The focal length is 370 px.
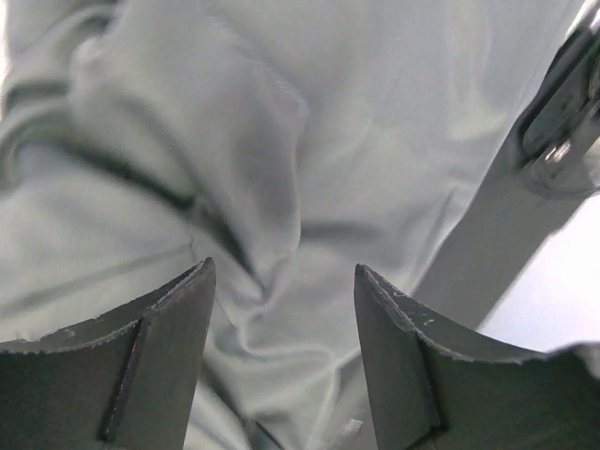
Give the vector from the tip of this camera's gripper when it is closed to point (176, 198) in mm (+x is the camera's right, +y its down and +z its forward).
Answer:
(-64, -34, 62)

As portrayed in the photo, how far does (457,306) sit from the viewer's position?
311 millimetres

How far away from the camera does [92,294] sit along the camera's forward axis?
0.204m

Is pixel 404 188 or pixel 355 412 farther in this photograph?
pixel 355 412

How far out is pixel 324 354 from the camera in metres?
0.266

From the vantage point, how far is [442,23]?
0.826 feet

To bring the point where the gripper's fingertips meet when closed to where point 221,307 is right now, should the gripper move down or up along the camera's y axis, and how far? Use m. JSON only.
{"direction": "down", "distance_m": 0.035}

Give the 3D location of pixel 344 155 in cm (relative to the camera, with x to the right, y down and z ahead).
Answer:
(3.1, -4.9, 24.7)

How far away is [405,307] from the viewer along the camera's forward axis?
0.316 feet

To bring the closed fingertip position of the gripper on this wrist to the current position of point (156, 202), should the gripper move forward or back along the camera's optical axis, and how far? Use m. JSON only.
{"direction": "forward", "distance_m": 0.056}

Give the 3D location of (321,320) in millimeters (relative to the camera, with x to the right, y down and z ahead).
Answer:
(16, 68, 269)

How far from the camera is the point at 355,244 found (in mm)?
265

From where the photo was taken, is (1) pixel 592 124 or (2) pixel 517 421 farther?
(1) pixel 592 124

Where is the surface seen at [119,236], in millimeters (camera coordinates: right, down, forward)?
(-97, 5, 198)

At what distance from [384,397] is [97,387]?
6.9cm

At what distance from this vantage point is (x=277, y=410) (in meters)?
0.262

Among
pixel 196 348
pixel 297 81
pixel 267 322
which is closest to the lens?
pixel 196 348

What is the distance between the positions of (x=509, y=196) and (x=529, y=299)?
0.366ft

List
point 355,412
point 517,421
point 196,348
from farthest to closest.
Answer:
point 355,412 > point 196,348 > point 517,421

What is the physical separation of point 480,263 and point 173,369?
28.2cm

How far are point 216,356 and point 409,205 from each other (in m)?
0.175

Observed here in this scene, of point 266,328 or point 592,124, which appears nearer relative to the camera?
point 266,328

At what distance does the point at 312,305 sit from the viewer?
263mm

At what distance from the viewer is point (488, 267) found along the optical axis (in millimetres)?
316

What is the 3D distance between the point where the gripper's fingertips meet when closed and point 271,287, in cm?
10.3

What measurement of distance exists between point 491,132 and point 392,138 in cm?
9.3

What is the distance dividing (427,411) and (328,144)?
19.6 centimetres
